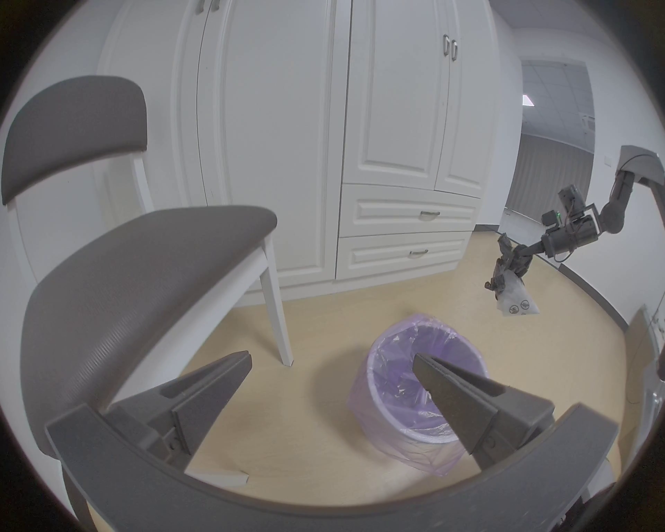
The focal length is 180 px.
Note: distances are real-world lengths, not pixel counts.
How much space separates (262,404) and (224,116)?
0.74 meters

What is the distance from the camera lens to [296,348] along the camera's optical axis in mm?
538

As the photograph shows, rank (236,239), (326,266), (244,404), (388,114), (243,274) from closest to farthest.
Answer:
(236,239)
(243,274)
(244,404)
(388,114)
(326,266)

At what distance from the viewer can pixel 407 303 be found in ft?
2.40

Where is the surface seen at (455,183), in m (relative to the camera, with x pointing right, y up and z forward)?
(0.538, 0.360, 0.641)

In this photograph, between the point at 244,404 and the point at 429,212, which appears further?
the point at 429,212

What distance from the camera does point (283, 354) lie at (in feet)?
1.46

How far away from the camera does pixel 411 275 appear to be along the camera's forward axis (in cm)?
86.4

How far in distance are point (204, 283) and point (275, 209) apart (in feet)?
1.38

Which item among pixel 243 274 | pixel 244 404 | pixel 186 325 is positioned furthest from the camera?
pixel 244 404

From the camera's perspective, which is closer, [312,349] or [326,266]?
[312,349]

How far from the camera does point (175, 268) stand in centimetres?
11.8

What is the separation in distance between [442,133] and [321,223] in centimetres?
57.4

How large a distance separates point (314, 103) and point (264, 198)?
0.984 feet

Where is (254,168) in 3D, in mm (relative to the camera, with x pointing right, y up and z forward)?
(-209, 268, 428)

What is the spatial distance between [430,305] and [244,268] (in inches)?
29.84

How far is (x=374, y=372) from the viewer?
257mm

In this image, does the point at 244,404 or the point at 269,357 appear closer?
the point at 244,404

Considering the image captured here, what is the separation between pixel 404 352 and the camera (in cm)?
30.7

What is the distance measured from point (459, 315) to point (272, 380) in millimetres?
758

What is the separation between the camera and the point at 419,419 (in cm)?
22.5

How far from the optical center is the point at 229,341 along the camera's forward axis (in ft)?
1.75

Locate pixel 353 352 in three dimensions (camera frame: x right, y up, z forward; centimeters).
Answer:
(6.8, -27.1, 53.5)
